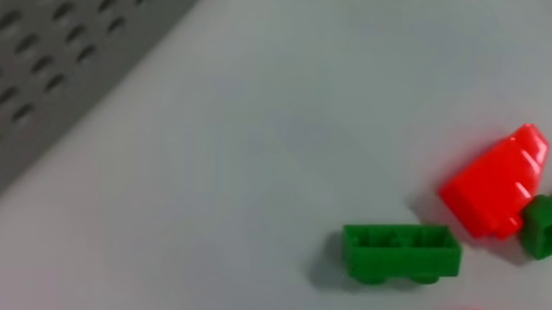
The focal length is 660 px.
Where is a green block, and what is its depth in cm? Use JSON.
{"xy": [400, 253], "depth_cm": 18.0}
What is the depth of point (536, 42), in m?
0.217
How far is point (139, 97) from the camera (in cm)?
19.7
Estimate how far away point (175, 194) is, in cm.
19.2
